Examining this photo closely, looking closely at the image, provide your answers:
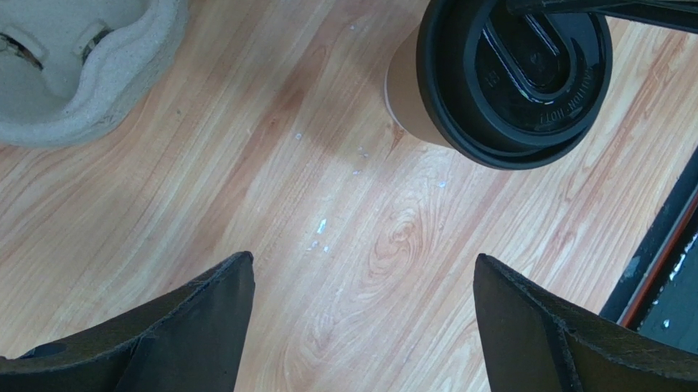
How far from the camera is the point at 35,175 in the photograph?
0.241 meters

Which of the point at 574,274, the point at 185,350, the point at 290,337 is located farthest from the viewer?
the point at 574,274

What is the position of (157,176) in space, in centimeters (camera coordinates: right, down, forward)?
(-10.3, -1.0, 25.4)

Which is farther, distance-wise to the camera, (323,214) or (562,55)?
(323,214)

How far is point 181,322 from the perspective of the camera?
92 millimetres

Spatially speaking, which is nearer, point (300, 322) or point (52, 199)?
point (52, 199)

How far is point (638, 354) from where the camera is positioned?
0.236 ft

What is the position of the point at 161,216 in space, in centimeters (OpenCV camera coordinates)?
(-10.2, 1.2, 25.6)

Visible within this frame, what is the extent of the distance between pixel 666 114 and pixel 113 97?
0.351 metres

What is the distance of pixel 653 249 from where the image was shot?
0.341 meters

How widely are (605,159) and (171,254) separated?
29.0cm

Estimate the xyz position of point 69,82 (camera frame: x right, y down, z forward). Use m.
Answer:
(-0.127, -0.051, 0.217)

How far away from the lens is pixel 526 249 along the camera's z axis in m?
0.311

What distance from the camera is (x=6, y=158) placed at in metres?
0.237

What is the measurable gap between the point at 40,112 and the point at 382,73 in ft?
0.564

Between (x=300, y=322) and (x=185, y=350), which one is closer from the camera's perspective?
(x=185, y=350)

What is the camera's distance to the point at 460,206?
11.68 inches

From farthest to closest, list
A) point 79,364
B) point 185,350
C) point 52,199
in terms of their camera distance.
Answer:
point 52,199
point 185,350
point 79,364

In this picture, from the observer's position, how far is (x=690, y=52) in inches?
12.84

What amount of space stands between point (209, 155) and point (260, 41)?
6.8 cm

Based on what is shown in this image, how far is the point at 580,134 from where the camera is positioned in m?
0.191

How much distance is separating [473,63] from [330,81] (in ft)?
0.372

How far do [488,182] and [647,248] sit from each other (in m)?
0.148
